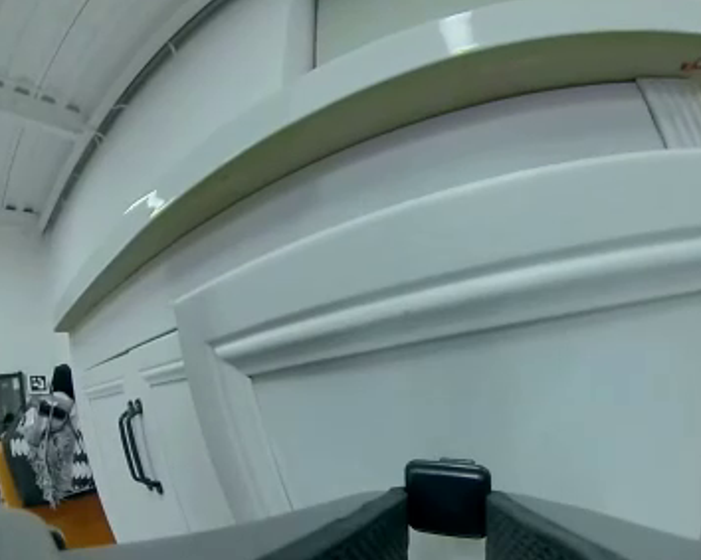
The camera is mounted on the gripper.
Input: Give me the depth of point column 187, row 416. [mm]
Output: 301 millimetres, roughly.
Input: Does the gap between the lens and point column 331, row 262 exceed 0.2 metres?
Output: no
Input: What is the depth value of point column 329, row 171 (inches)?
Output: Its depth is about 9.4 inches.
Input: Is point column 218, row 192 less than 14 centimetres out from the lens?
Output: no
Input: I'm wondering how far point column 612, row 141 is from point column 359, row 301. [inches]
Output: About 7.2 inches apart.
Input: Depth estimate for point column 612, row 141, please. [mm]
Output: 137 millimetres, roughly.
